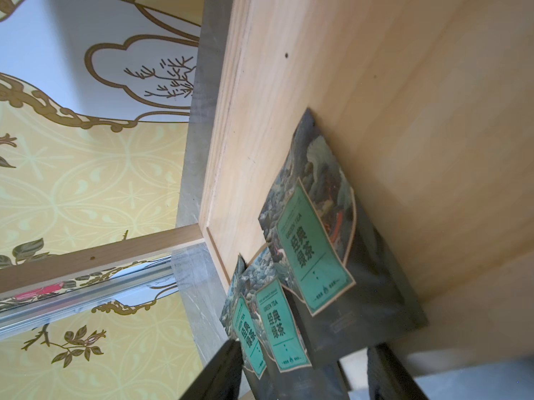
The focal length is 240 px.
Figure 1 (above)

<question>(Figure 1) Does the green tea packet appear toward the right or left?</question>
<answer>right</answer>
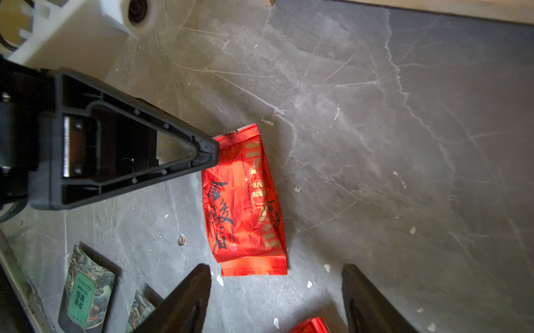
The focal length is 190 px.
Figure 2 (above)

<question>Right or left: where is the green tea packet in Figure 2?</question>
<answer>left</answer>
